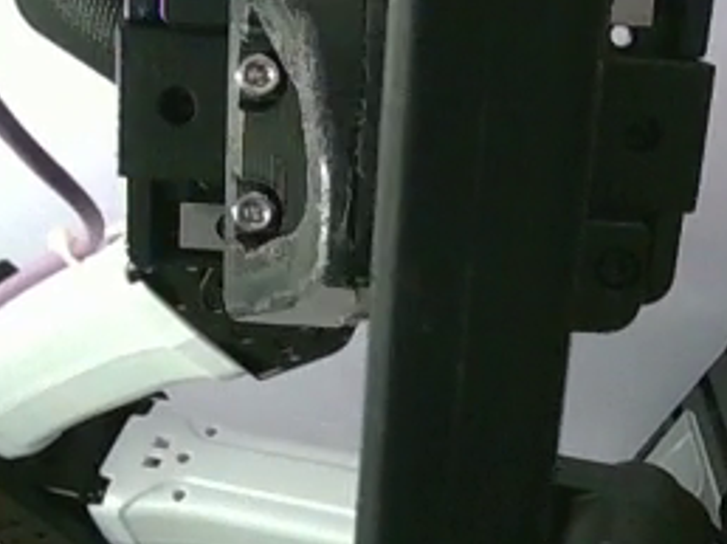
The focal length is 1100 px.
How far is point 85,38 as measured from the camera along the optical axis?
0.938 ft

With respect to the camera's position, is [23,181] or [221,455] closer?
[221,455]

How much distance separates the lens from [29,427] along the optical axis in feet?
1.472

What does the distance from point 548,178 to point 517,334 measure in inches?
0.41

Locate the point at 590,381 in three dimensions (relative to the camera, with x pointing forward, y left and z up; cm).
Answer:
(77.1, -15.9, -7.7)

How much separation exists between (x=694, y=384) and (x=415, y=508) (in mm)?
722

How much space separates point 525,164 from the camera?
0.070m

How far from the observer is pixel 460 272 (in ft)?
0.237

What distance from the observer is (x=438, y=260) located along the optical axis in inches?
2.83

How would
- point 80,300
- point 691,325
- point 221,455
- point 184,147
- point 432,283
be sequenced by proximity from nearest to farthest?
point 432,283, point 184,147, point 80,300, point 221,455, point 691,325

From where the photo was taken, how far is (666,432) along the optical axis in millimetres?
760

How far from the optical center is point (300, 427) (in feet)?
2.691

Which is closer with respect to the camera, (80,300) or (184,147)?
(184,147)

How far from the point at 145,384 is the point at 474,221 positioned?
0.347 meters

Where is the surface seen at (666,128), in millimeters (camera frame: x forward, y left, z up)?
(199, -55, 26)

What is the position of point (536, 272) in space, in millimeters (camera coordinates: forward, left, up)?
(72, -11, 0)

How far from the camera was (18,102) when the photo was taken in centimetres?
72.6

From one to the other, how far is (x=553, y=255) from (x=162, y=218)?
5.84 inches

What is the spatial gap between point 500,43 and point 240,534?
409 mm

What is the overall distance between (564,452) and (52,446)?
0.430 metres

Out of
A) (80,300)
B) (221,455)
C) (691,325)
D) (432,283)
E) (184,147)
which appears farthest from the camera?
(691,325)

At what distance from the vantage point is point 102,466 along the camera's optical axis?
48.4 cm

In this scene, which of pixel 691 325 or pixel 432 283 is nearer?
pixel 432 283
